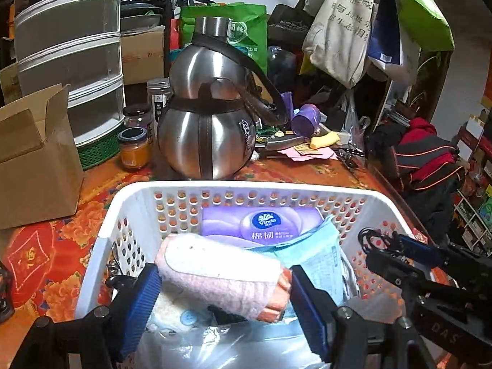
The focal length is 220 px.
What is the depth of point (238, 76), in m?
0.264
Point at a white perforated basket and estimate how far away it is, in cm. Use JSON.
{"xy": [229, 188], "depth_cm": 21.1}
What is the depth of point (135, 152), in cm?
38.2
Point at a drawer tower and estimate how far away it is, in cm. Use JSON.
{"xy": [71, 65], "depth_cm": 25.7}
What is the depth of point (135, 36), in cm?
55.7
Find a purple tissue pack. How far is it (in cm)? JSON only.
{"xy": [262, 223], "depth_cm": 19.6}
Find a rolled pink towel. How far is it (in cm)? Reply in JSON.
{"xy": [222, 270], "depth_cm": 10.7}
